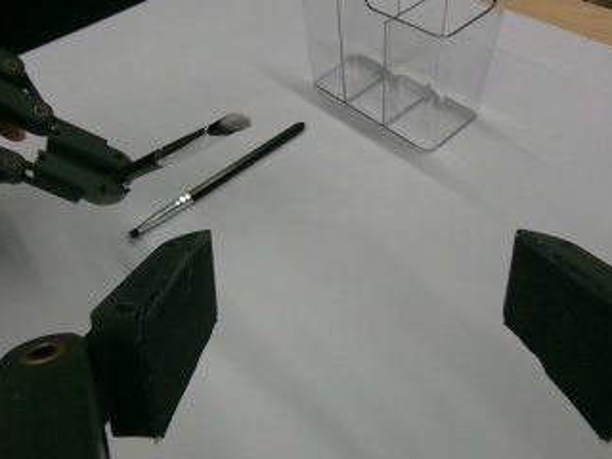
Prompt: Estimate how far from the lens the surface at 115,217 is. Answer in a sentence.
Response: The image puts the surface at 115,217 at a depth of 28.9 cm.

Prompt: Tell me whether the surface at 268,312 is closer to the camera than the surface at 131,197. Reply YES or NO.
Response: YES

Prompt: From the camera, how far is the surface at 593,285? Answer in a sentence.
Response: The estimated depth of the surface at 593,285 from the camera is 6.9 cm.

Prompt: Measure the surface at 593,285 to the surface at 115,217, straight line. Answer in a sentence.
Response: The surface at 593,285 and the surface at 115,217 are 28.5 cm apart.

